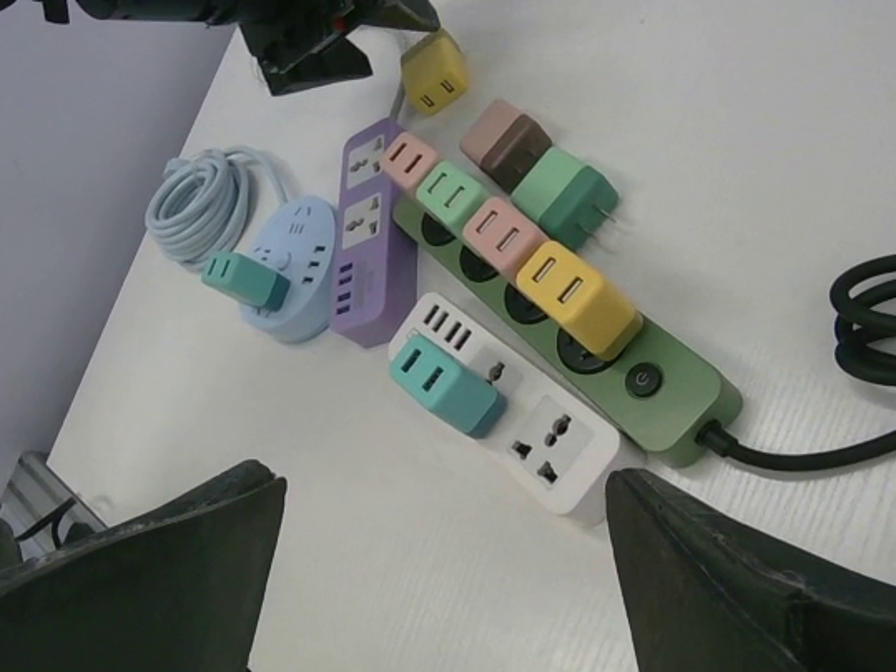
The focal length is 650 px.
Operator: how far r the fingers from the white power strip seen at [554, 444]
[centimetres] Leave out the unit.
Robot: 16.1
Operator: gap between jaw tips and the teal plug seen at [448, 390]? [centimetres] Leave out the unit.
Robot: 14.3
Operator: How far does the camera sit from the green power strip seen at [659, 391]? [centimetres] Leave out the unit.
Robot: 28.2
